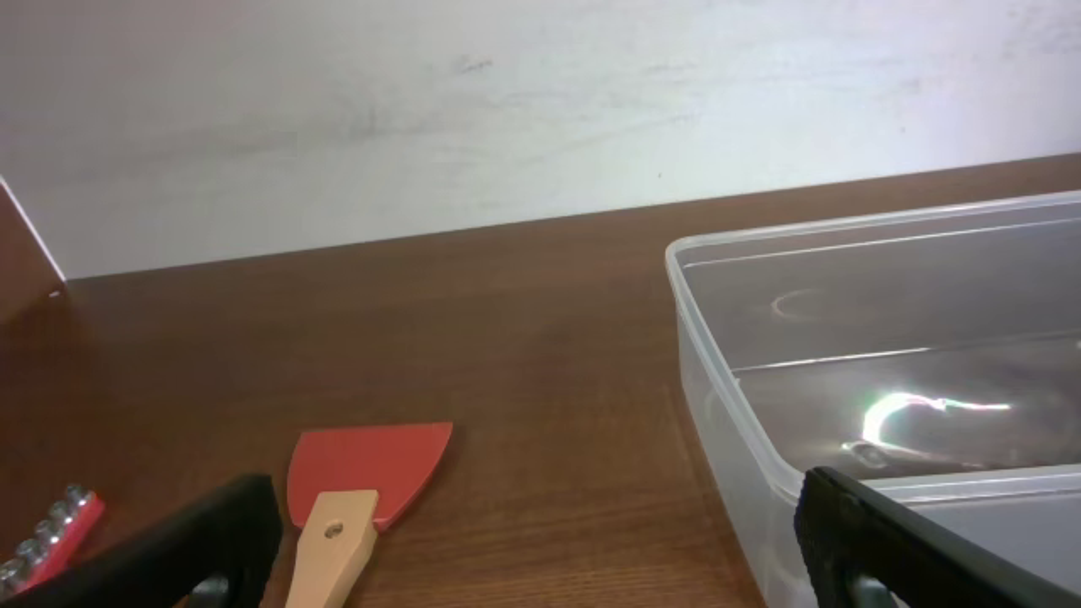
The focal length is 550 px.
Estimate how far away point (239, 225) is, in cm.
60.7
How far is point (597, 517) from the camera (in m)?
0.284
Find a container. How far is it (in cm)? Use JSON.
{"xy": [880, 328], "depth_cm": 35.1}
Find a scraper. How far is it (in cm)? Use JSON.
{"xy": [362, 466], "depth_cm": 31.2}
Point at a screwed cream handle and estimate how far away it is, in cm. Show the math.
Position in the image: (340, 534)
Opposite edges: (298, 542), (369, 556)
Apparent size = √((369 − 298)² + (556 − 542)²) = 72 px
Real size ≈ 3.6 cm
Depth = focal length × real size ÷ apparent size = 550 × 3.6 ÷ 72 = 27.5 cm
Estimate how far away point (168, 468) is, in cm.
35.1
